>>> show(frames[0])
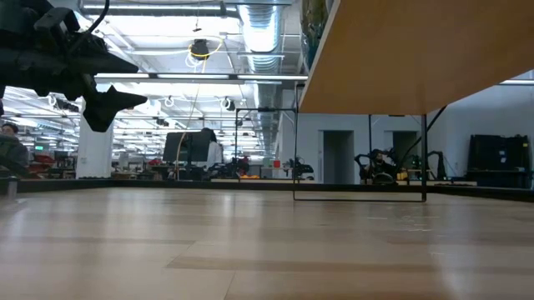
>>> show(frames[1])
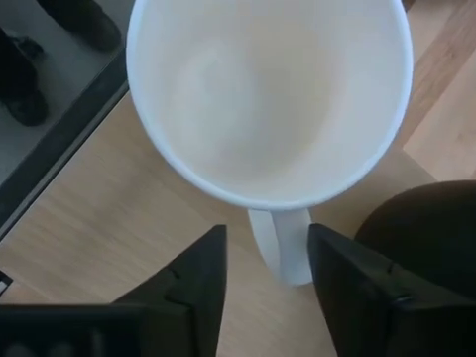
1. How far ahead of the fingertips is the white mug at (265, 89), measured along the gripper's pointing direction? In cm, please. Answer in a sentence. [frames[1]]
In the gripper's forward direction, the gap from the tips to the white mug at (265, 89) measures 3.5 cm.
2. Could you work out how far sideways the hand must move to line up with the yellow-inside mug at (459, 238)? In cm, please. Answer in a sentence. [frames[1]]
The off-center distance of the yellow-inside mug at (459, 238) from the gripper centerline is 7.1 cm to the right.
